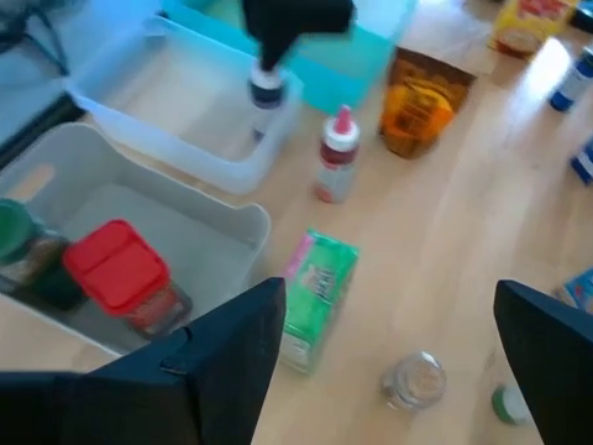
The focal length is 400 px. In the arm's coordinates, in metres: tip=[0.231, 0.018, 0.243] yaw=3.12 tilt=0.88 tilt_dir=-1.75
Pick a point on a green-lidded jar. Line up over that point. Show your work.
Green-lidded jar: at (4, 241)
Going straight down, the gripper lands at: (309, 400)
Error right in the picture ≈ -0.200 m
Error up in the picture ≈ 0.073 m
Picture right, in the arm's axes = (cos(yaw), sin(yaw)) = (cos(3.12), sin(3.12)) = (-1.000, 0.022)
Picture up, in the arm's axes = (-sin(yaw), cos(yaw)) = (-0.022, -1.000)
Move = error right * picture right + error up * picture up = -0.200 * (-1.000, 0.022) + 0.073 * (-0.022, -1.000) = (0.198, -0.077) m
Goal = tip + move = (0.231, 0.018) + (0.198, -0.077) = (0.429, -0.059) m
Distance to move = sqrt(0.198^2 + (-0.077)^2) = 0.212 m
Lined up before moving (within 0.02 m)? 0.212 >= 0.02, so no
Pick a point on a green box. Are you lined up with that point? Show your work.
Green box: at (319, 272)
Going straight down, the gripper lands at: (309, 400)
Error right in the picture ≈ -0.008 m (as if seen from straight overhead; perspective puts the point's pixel right of the landing spot)
Error up in the picture ≈ 0.060 m
Picture right, in the arm's axes = (cos(yaw), sin(yaw)) = (cos(3.12), sin(3.12)) = (-1.000, 0.022)
Picture up, in the arm's axes = (-sin(yaw), cos(yaw)) = (-0.022, -1.000)
Move = error right * picture right + error up * picture up = -0.008 * (-1.000, 0.022) + 0.060 * (-0.022, -1.000) = (0.007, -0.060) m
Goal = tip + move = (0.231, 0.018) + (0.007, -0.060) = (0.238, -0.042) m
Distance to move = sqrt(0.007^2 + (-0.060)^2) = 0.060 m
Lined up (within 0.02 m)? 0.060 >= 0.02, so no
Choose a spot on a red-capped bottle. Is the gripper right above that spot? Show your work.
Red-capped bottle: at (341, 129)
Going straight down, the gripper lands at: (309, 400)
Error right in the picture ≈ 0.007 m
Error up in the picture ≈ 0.198 m
Picture right, in the arm's axes = (cos(yaw), sin(yaw)) = (cos(3.12), sin(3.12)) = (-1.000, 0.022)
Picture up, in the arm's axes = (-sin(yaw), cos(yaw)) = (-0.022, -1.000)
Move = error right * picture right + error up * picture up = 0.007 * (-1.000, 0.022) + 0.198 * (-0.022, -1.000) = (-0.011, -0.198) m
Goal = tip + move = (0.231, 0.018) + (-0.011, -0.198) = (0.220, -0.180) m
Distance to move = sqrt((-0.011)^2 + (-0.198)^2) = 0.198 m
Lined up (within 0.02 m)? 0.198 >= 0.02, so no
